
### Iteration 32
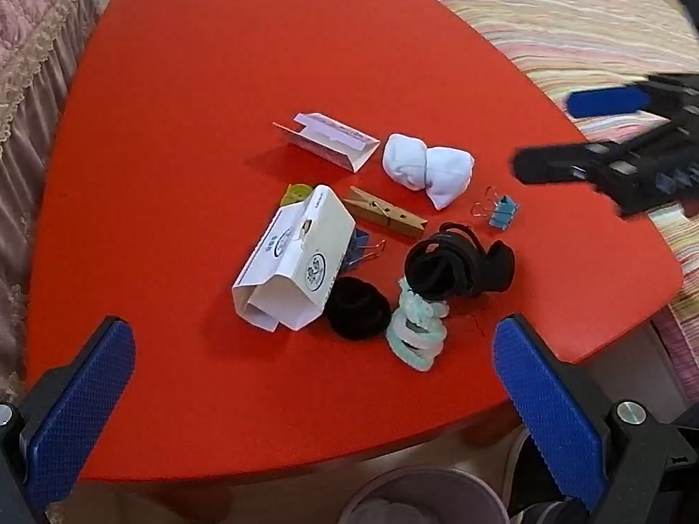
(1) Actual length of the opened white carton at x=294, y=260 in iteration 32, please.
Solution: 0.086 m

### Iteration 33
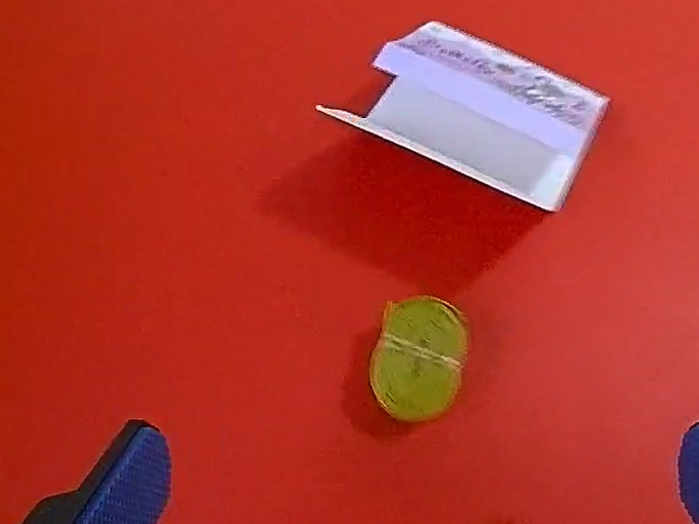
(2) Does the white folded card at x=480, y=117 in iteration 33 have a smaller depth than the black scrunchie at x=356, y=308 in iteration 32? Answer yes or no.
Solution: Yes
